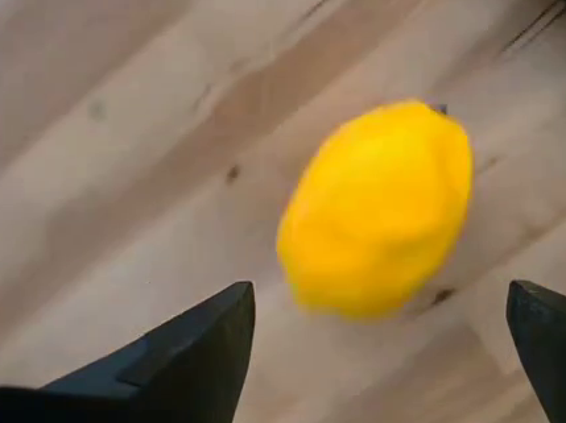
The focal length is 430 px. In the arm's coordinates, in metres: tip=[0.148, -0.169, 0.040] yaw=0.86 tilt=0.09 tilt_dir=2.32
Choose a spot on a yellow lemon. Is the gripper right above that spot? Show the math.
Yellow lemon: pixel (376, 207)
Spot straight below the gripper: (385, 282)
Offset right in the picture ≈ -0.004 m
Offset up in the picture ≈ 0.022 m
Picture right, in the arm's axes = (cos(yaw), sin(yaw)) = (cos(0.86), sin(0.86)) = (0.652, 0.758)
Picture up, in the arm's axes = (-sin(yaw), cos(yaw)) = (-0.758, 0.652)
Move = offset right × picture right + offset up × picture up = -0.004 × (0.652, 0.758) + 0.022 × (-0.758, 0.652) = (-0.019, 0.011) m
New position = tip + move = (0.148, -0.169) + (-0.019, 0.011) = (0.129, -0.158) m
Length of the move = √((-0.019)² + 0.011²) = 0.022 m
Lined up (within 0.02 m)? 0.022 ≥ 0.02, so no
